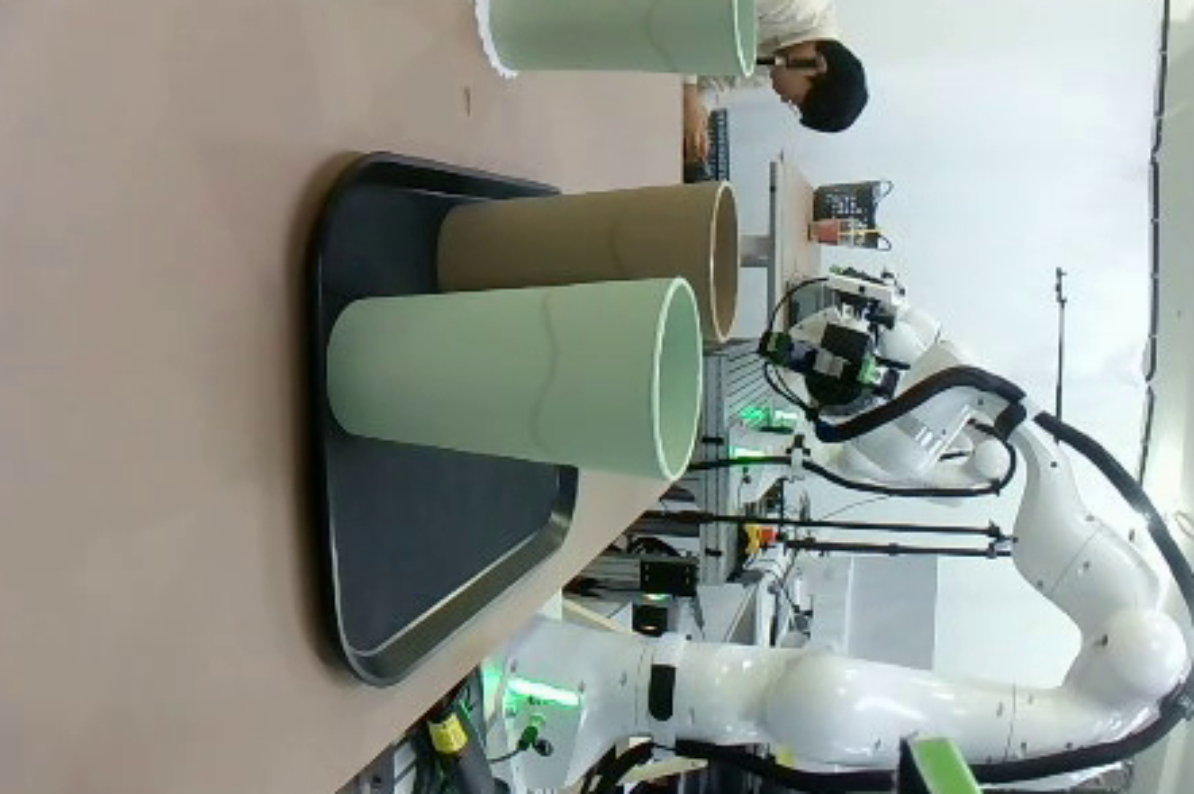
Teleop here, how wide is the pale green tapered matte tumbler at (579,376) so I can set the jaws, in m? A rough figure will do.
Probably around 0.07 m.
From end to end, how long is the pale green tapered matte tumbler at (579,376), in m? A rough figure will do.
That's around 0.17 m.
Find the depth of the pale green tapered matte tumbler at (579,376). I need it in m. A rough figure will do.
0.37 m.
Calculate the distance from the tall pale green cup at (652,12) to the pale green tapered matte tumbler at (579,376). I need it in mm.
approx 276 mm
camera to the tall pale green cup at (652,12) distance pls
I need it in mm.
It's about 535 mm away.
